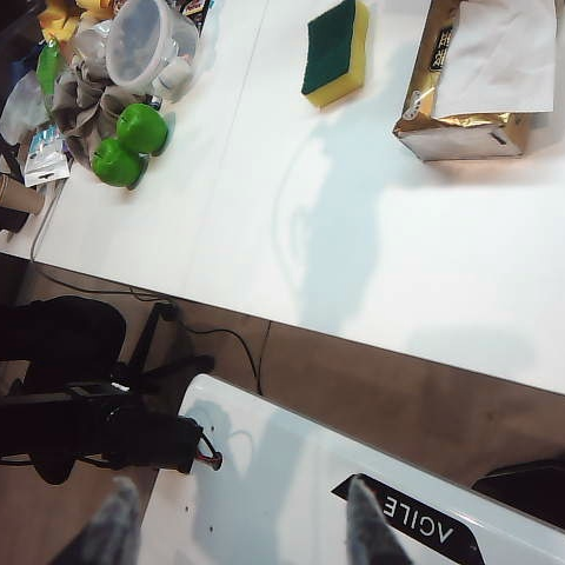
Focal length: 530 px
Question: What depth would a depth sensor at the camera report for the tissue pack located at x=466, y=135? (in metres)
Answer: around 0.428 m

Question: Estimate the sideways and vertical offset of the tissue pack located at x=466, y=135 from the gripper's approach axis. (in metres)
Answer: right by 0.137 m, then down by 0.044 m

